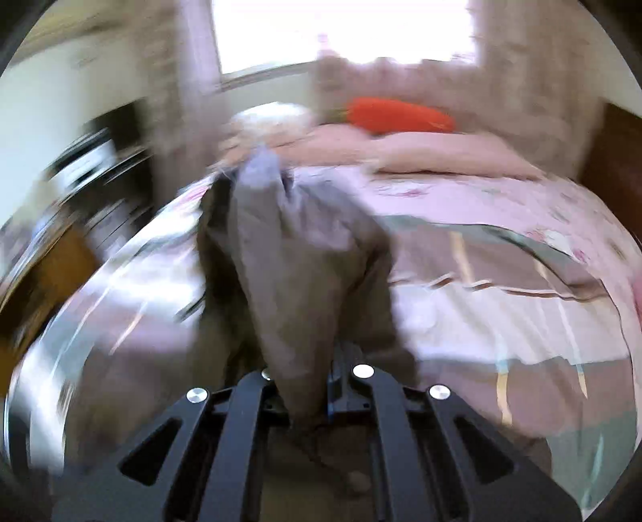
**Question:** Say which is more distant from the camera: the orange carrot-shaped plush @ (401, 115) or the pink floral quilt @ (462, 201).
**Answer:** orange carrot-shaped plush

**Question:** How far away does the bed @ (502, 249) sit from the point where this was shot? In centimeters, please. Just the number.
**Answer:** 34.7

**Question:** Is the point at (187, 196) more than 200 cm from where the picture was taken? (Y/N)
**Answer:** N

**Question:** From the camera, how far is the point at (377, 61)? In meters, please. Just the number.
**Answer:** 0.736

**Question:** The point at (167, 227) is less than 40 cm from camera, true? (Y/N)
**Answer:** N

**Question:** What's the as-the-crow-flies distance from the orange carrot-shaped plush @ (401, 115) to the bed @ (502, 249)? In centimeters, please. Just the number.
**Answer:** 68.7

